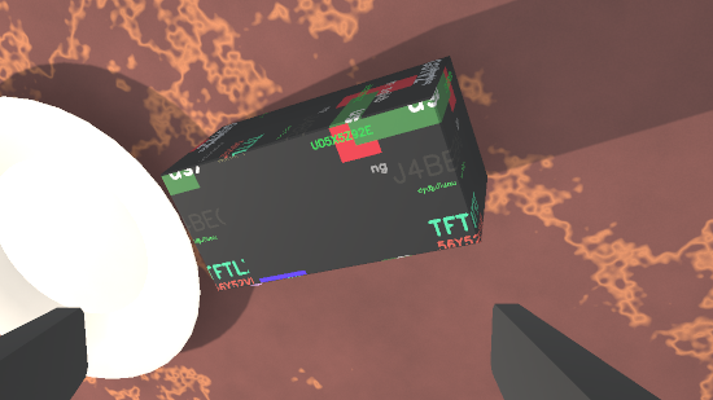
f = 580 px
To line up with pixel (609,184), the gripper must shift right.
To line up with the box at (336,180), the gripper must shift right.
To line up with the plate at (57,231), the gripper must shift left.
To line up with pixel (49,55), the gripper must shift left.
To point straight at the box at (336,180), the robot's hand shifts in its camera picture up.
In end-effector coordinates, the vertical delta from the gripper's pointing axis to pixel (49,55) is 7cm up.
